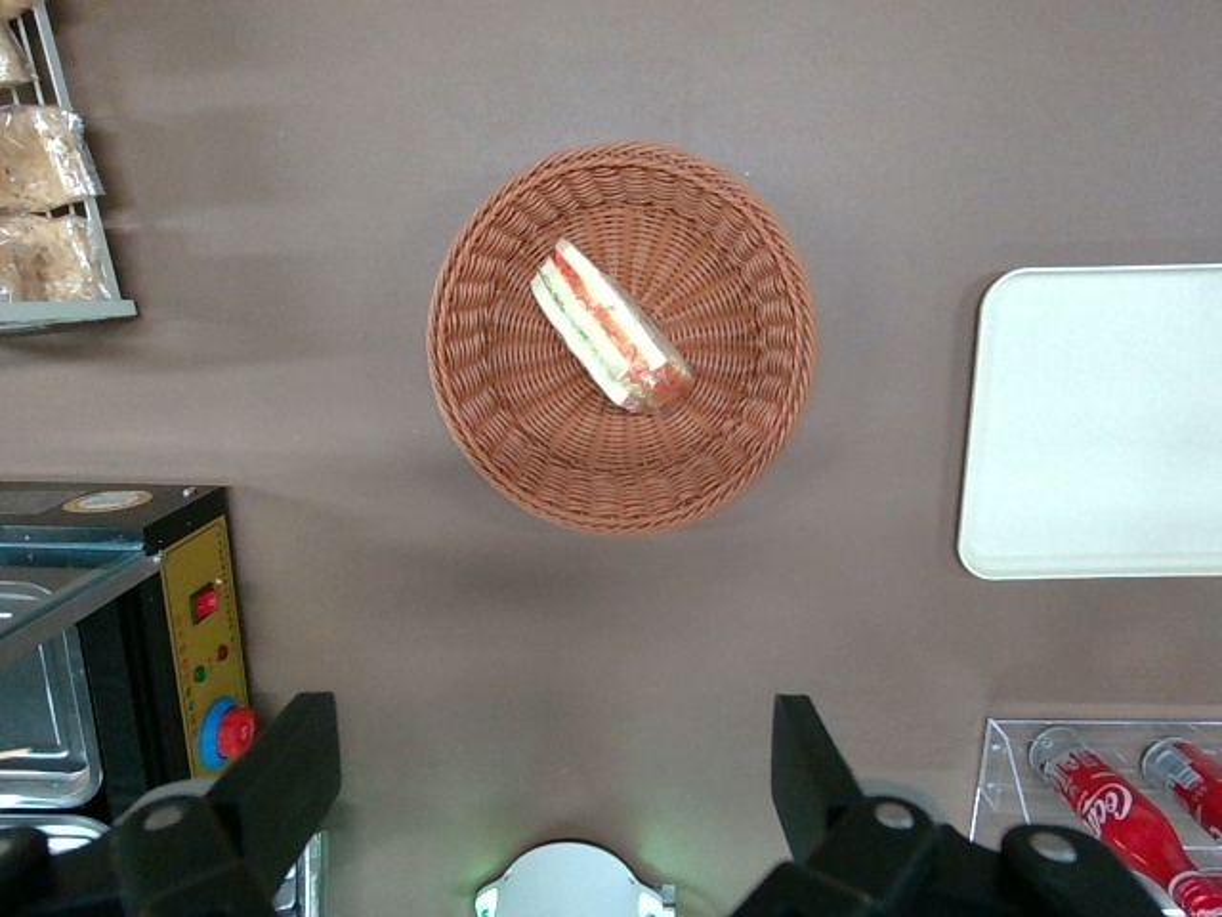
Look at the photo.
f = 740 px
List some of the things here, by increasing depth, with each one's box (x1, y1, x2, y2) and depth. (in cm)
1. wrapped sandwich: [531, 239, 695, 413], 49.5 cm
2. bagged bread: [0, 105, 101, 212], 55.3 cm
3. gray wire rack: [0, 0, 137, 334], 56.2 cm
4. bagged bread: [0, 214, 109, 302], 57.3 cm
5. round wicker basket: [428, 143, 815, 533], 57.8 cm
6. red cola bottle: [1029, 726, 1222, 917], 61.3 cm
7. white rectangular tray: [959, 266, 1222, 579], 62.3 cm
8. white rectangular tray: [970, 718, 1222, 917], 71.1 cm

